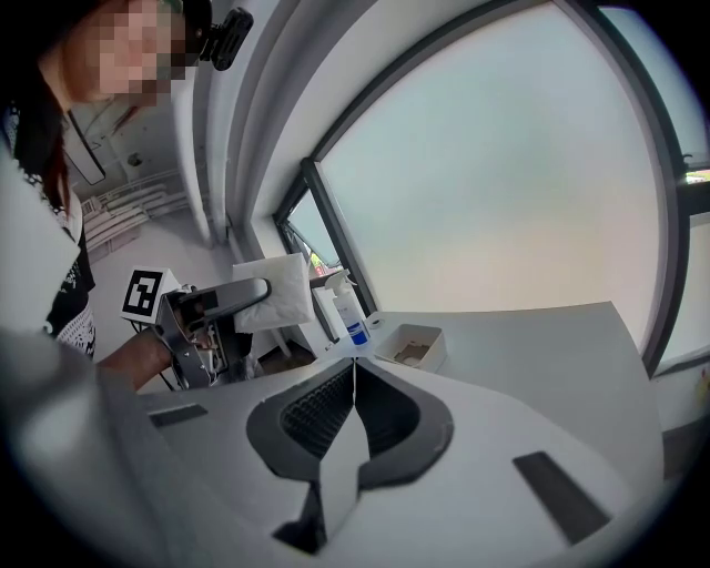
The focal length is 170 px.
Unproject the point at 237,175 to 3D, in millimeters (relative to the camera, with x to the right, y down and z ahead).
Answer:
(-989, -868, 1096)

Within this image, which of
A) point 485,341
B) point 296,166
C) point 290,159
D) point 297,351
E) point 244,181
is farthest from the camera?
point 297,351

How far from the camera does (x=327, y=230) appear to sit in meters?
1.17

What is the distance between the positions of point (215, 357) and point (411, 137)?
980 mm

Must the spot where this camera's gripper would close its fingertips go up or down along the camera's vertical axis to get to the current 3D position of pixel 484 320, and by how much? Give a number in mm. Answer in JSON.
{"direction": "down", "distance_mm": 57}

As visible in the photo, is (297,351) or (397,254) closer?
(397,254)

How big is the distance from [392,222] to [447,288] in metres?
0.48

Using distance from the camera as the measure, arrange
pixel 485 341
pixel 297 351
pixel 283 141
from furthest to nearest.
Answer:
pixel 297 351 → pixel 283 141 → pixel 485 341

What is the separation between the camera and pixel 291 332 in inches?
93.33

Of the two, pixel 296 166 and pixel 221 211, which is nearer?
pixel 296 166

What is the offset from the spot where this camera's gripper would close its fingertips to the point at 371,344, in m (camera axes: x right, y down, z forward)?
(0.054, 0.157, 0.412)

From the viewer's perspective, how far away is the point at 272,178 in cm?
104.1

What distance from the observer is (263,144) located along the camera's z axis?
0.82 meters

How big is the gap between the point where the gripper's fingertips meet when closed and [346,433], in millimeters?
280

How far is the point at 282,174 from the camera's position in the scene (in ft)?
3.50

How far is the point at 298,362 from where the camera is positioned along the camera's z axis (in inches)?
81.91

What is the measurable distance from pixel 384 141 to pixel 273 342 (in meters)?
2.95

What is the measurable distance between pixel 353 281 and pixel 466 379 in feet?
3.18

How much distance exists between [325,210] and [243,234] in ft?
5.75

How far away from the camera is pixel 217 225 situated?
5.294ft

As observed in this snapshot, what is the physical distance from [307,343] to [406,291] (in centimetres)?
141.1

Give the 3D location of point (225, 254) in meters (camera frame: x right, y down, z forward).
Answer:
(-2.061, -0.395, 2.242)

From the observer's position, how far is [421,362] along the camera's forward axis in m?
0.28

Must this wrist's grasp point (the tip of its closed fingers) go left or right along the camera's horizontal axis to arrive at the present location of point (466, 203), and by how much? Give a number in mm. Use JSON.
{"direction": "right", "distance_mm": 472}

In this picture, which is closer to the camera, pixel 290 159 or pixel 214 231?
pixel 290 159

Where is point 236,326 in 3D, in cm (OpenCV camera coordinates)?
(-14.1, 5.6, 16.9)

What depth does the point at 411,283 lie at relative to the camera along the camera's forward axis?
3.254ft
